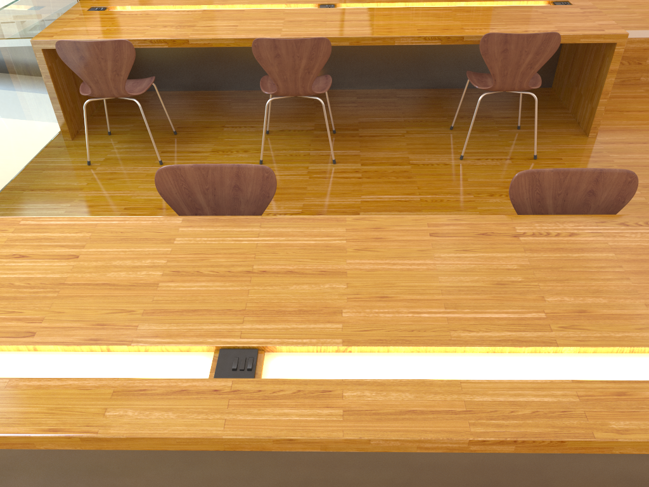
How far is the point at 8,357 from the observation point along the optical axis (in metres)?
1.32

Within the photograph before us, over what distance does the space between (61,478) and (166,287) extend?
49 centimetres

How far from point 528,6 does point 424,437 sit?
120 inches

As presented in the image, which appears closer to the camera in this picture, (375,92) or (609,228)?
(609,228)

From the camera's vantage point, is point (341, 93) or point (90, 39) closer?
point (90, 39)

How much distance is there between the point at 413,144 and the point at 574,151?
905 millimetres

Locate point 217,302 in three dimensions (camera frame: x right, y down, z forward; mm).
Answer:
(-272, 148, 1422)

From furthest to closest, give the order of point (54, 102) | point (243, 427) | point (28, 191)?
1. point (54, 102)
2. point (28, 191)
3. point (243, 427)

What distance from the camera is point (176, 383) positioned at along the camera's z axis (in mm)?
1226

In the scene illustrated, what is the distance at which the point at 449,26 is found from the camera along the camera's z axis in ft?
10.1

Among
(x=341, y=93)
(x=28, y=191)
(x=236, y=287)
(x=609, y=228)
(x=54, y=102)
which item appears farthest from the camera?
(x=341, y=93)

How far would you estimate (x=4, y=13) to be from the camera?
292cm

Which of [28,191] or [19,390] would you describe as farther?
[28,191]

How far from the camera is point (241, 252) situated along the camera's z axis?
158cm

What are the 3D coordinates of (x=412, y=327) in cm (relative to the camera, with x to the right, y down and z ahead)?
(21, 20, 134)

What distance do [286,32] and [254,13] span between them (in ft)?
1.35

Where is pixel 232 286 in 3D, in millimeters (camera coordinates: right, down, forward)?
(-239, 113, 1464)

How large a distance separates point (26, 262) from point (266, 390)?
2.72 ft

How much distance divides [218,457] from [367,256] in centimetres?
65

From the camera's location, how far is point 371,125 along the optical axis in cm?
349

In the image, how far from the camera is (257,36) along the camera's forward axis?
301 cm

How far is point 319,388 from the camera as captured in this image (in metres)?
1.21

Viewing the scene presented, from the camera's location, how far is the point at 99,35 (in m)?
3.07
